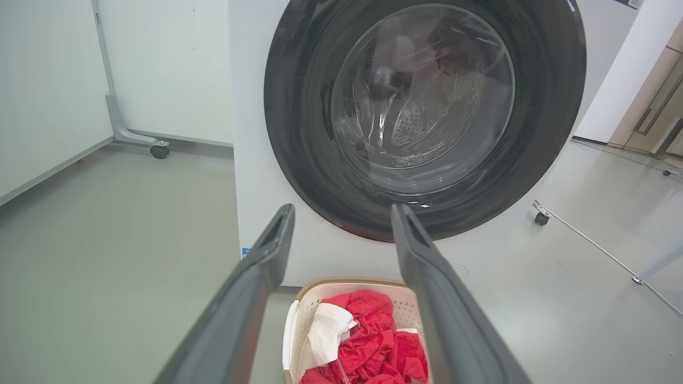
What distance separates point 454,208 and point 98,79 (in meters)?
1.396

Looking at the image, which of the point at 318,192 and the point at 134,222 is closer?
the point at 318,192

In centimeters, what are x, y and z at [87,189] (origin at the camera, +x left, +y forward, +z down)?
(90.9, 89.8, -5.8)

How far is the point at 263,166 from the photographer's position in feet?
1.579

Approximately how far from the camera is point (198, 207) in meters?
0.928

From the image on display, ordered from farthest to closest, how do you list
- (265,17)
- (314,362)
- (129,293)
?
(129,293)
(314,362)
(265,17)

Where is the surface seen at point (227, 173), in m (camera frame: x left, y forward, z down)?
(0.511, 1.157, -0.142)

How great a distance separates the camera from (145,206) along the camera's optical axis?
88.1 cm

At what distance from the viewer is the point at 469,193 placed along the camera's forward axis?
0.515m

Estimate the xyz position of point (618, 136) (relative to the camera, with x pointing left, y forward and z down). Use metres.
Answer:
(-3.505, 3.160, -0.880)

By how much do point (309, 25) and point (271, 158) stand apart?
0.218 m

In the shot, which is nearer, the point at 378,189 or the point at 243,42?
the point at 243,42

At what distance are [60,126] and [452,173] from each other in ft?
4.275

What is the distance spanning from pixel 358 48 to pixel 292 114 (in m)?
0.139

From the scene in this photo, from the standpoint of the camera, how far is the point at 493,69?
412 mm

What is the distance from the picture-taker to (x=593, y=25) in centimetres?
36.6

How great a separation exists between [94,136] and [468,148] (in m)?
1.406

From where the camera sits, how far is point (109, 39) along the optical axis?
975 millimetres

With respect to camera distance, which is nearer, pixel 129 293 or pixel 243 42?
pixel 243 42

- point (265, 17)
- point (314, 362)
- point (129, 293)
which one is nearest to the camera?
point (265, 17)

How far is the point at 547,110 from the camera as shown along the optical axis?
0.421 meters

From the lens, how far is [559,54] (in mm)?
367

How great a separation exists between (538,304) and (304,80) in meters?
0.949
